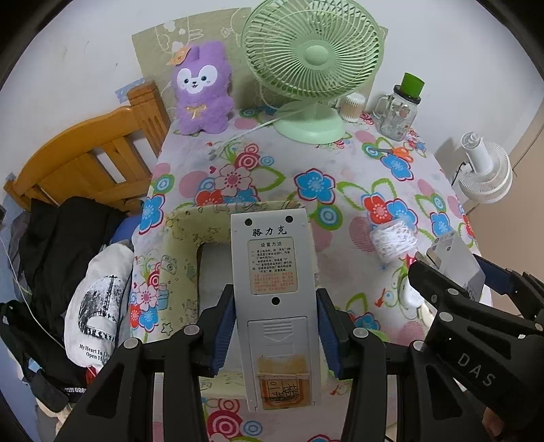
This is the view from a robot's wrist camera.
For this image, is the point at [364, 231] less than 0.5 metres away from the camera? (Y/N)
Y.

distance the point at [239, 81] and the point at [364, 231]
(in meters) Use a full sentence.
The real-world distance between the point at [239, 81] and the point at [364, 231] is approximately 0.450 metres.

The point at [109, 190] from the point at [168, 269], distance, in meters? Use a full sentence.
The point at [109, 190] and the point at [168, 269] are 0.687 metres apart.

If I'm looking through this camera, how far away is the point at [351, 169], in meters? Use a full sentence.
From the lens, the point at [351, 169] is about 0.384 metres away.

Taking 0.1 metres as the threshold, is the point at [168, 269] beyond it from the camera? (Y/N)
Y.

What's the depth of the point at [239, 81] in this frame, in meters? Use a full sentence.
The camera is separated from the point at [239, 81] by 0.404 metres.

Depth to the point at [256, 254], please. (in meters) Use a full sentence.
The z-distance from the camera to the point at [256, 254] is 0.111 metres.

Camera-to-point at [320, 306] range, in meters? Use a full sentence.
Seen from the camera, the point at [320, 306] lies at a depth of 0.100 metres.

